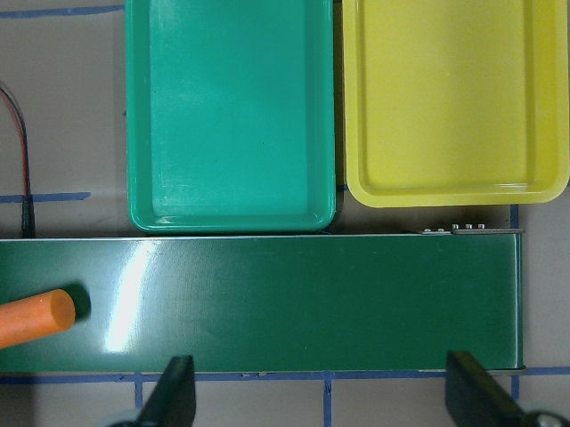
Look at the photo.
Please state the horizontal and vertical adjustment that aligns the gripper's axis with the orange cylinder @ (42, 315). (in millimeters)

Left 273 millimeters and down 81 millimeters

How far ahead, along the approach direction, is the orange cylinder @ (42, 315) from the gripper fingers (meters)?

~0.27 meters

